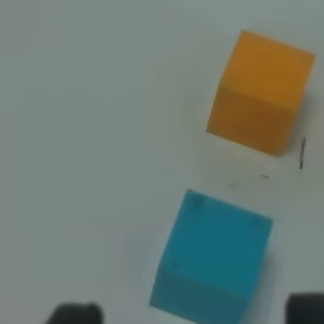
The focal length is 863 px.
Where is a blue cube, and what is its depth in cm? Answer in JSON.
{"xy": [212, 258], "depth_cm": 36.1}
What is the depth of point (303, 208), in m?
0.428
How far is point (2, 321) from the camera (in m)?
0.372
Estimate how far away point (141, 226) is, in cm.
40.9
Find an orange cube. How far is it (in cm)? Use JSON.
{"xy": [263, 91], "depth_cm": 41.9}
